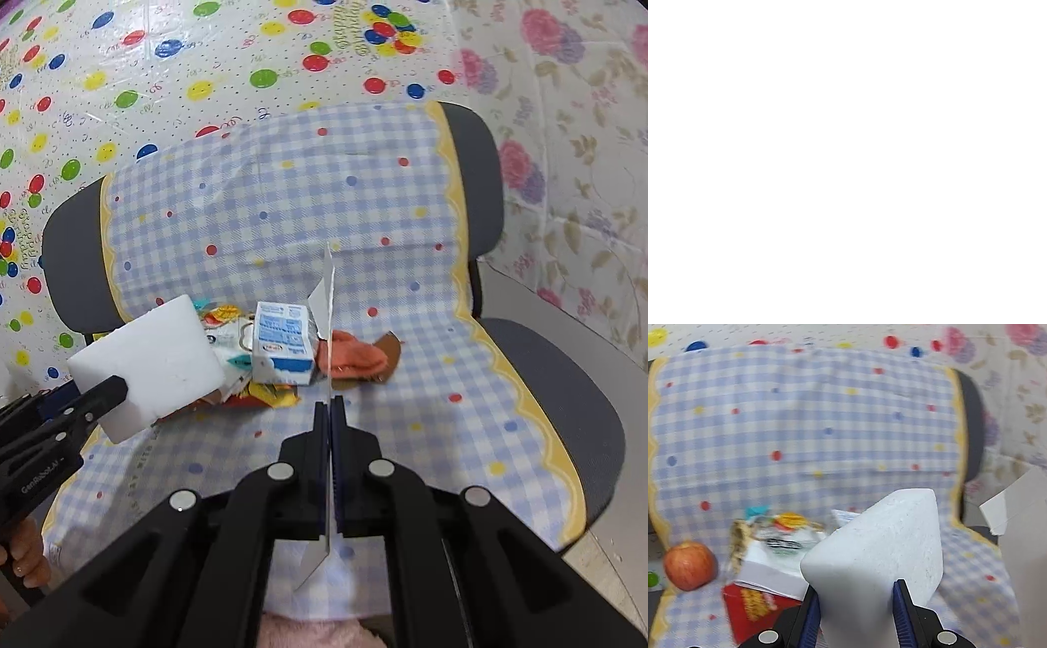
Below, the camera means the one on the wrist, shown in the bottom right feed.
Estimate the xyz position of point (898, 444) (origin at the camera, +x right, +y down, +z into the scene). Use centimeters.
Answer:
(8.8, -7.5, 44.6)

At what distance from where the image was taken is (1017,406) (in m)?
0.580

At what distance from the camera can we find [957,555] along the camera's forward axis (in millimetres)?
405

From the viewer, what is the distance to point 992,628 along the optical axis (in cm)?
24.0

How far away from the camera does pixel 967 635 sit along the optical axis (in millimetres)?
233

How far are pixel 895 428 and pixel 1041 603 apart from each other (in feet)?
1.175

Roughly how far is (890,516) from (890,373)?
0.385 metres

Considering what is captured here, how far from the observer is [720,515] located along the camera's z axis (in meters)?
0.346

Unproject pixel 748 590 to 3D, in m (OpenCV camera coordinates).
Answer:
(-0.113, 0.114, 0.258)

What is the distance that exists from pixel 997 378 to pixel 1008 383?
39mm

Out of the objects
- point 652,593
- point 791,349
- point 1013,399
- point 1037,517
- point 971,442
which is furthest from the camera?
point 1013,399

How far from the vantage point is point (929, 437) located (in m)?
0.470

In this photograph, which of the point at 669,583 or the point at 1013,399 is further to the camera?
the point at 1013,399

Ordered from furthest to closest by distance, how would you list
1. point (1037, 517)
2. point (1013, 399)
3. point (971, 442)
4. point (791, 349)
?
point (1013, 399) > point (971, 442) > point (791, 349) > point (1037, 517)

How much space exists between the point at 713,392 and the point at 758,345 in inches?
4.14

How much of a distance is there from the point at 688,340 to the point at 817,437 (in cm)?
32.5

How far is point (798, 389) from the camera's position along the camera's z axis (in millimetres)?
366

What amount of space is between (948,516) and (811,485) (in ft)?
1.030

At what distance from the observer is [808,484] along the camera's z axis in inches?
15.54

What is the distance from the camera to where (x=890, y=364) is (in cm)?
44.6

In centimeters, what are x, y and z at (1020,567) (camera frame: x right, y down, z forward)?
(14.3, 6.2, 17.0)

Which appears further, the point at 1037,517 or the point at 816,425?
the point at 816,425
